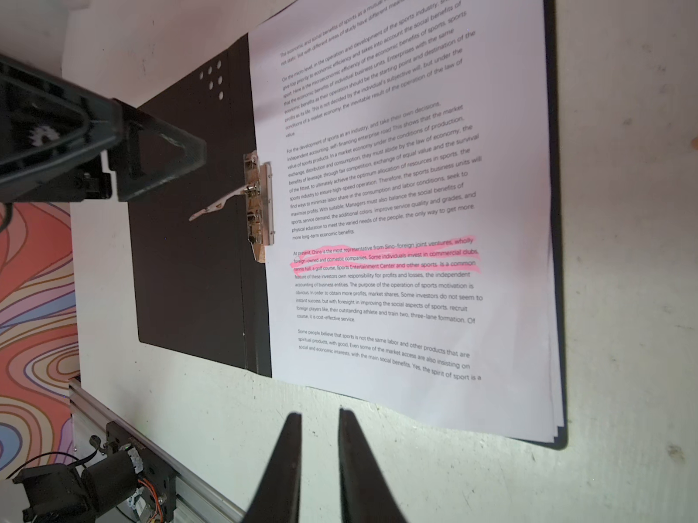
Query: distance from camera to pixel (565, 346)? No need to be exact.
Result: That's 7 inches.
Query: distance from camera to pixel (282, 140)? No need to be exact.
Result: That's 10 inches.
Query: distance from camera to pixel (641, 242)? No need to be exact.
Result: That's 6 inches.
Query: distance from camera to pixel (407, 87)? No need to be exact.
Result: That's 8 inches.
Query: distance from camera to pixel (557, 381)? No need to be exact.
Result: That's 7 inches.
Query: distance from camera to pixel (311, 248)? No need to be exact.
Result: That's 10 inches.
